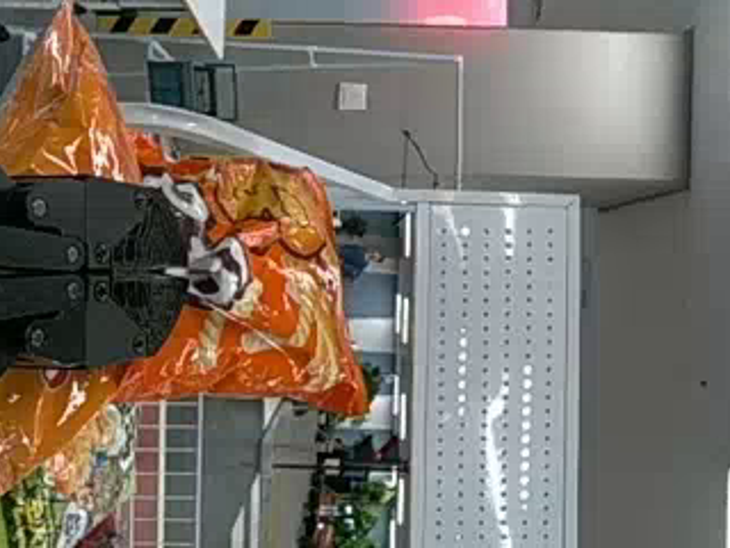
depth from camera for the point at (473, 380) 1.9ft.
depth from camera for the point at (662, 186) 7.5ft.
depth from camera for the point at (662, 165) 7.3ft.
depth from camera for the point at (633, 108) 7.3ft.
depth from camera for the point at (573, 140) 7.3ft.
